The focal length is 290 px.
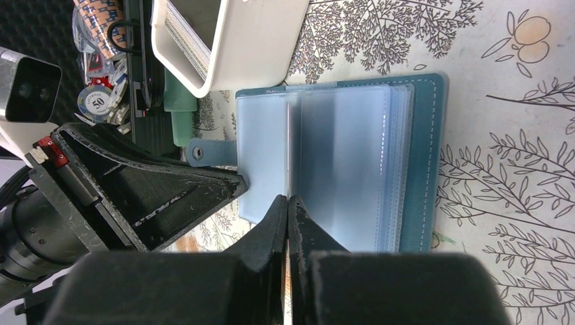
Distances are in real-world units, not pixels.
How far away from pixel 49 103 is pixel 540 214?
0.295 m

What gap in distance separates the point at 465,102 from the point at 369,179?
0.054m

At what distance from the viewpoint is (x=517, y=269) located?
116 millimetres

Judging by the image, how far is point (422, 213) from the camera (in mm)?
140

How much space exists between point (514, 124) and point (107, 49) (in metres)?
0.350

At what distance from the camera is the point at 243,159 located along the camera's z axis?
0.221 m

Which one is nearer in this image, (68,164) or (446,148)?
(446,148)

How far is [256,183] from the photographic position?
0.699ft

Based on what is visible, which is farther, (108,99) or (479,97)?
(108,99)

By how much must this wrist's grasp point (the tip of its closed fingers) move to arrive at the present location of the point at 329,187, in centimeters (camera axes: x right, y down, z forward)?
(2.4, -0.5, 2.2)

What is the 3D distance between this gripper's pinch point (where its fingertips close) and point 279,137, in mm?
57

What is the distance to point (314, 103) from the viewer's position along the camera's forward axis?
0.175 meters

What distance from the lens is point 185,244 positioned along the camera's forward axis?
367mm

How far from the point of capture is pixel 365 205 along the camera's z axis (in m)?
0.154

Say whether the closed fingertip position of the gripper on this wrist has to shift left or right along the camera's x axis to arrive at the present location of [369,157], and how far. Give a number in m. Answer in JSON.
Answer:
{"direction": "right", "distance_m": 0.040}

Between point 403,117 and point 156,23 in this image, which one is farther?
point 156,23

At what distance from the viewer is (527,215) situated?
0.366 feet

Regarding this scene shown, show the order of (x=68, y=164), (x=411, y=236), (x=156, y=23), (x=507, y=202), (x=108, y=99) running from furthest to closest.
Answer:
(x=108, y=99)
(x=156, y=23)
(x=68, y=164)
(x=411, y=236)
(x=507, y=202)

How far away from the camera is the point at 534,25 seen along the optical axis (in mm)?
105

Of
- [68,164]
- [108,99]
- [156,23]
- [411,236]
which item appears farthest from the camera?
[108,99]

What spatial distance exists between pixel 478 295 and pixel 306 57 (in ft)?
0.582

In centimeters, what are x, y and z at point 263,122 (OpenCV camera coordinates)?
(-1.9, -3.0, 20.3)

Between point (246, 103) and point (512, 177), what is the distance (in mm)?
164

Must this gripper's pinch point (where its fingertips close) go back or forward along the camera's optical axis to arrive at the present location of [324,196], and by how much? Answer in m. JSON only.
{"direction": "forward", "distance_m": 0.026}

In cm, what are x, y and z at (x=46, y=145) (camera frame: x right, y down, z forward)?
(-15.0, -1.3, 17.8)

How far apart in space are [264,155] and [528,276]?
0.501 ft

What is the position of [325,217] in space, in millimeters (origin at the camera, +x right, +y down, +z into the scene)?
(21, 31, 176)
